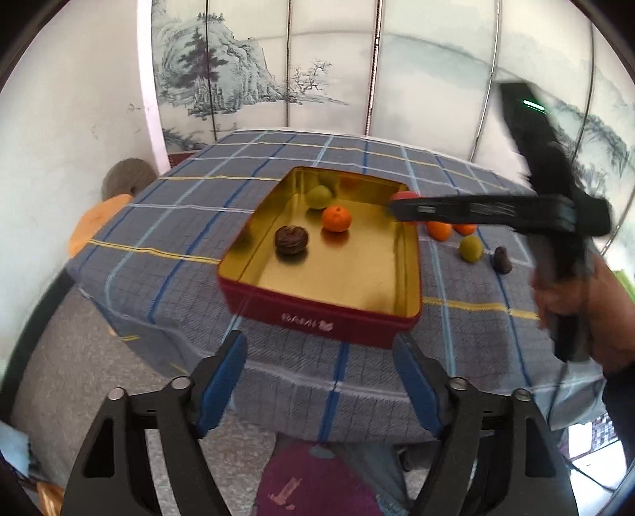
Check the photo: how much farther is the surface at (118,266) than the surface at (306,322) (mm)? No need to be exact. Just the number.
58
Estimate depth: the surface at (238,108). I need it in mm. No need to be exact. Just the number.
1147
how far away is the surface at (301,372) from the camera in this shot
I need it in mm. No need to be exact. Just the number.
193
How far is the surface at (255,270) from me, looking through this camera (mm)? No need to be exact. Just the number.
268
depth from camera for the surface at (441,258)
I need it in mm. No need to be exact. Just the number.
295
